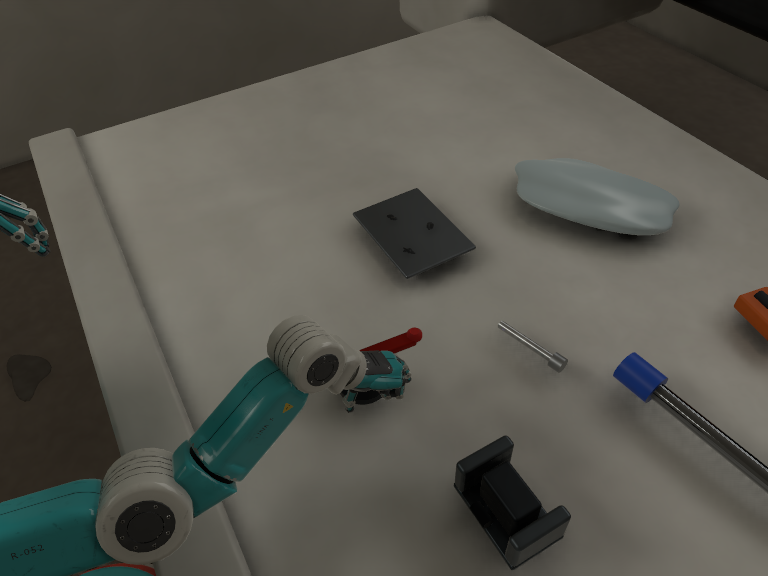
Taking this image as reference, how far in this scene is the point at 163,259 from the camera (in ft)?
3.382

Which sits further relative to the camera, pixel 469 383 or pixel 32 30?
pixel 32 30

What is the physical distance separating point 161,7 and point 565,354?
2247 mm

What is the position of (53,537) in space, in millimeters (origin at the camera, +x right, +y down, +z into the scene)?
(-281, 212, 525)

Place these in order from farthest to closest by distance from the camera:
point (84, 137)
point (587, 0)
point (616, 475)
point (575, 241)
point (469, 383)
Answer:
point (587, 0), point (84, 137), point (575, 241), point (469, 383), point (616, 475)

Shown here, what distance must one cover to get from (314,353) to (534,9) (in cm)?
146.1

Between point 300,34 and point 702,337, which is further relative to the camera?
point 300,34

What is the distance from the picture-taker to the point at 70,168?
3.893 ft

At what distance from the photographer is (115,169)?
1.213 meters

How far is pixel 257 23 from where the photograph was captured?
2636 millimetres

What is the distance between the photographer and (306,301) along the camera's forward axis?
0.953 m

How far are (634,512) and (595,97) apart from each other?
918mm

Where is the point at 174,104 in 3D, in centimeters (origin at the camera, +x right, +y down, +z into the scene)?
(-90.9, -79.6, 267.9)

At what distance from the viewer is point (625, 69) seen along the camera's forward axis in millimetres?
2822

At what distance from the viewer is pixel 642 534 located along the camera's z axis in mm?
691

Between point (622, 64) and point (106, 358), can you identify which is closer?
point (106, 358)

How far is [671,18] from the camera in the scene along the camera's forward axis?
9.565 feet

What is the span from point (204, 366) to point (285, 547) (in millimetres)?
292

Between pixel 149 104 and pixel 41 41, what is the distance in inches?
17.96

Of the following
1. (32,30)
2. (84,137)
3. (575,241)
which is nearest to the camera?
(575,241)

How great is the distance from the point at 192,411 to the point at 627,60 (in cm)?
276.5

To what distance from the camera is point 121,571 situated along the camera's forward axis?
122.4cm

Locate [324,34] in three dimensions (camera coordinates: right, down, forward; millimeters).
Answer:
(-272, -1158, 2823)
